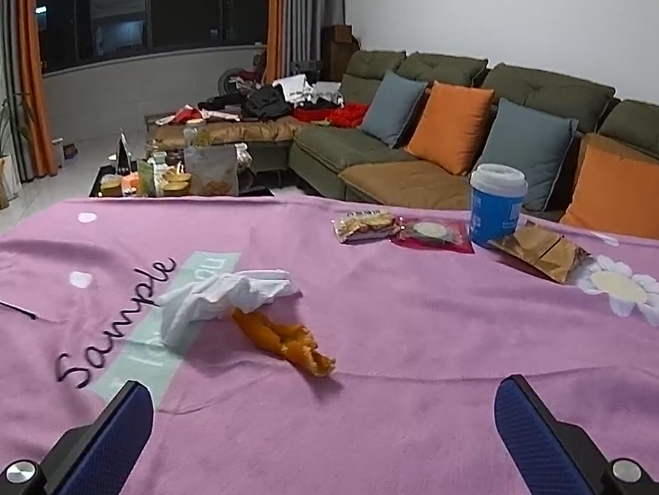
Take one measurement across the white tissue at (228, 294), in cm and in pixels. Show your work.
Actual size ≈ 9.4 cm
Opposite edges: (162, 323), (282, 271)
Size in pixels = √((282 − 162)² + (323 − 271)²) = 131 px
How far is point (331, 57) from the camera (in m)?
3.39
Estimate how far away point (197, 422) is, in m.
0.22
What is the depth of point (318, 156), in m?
2.14
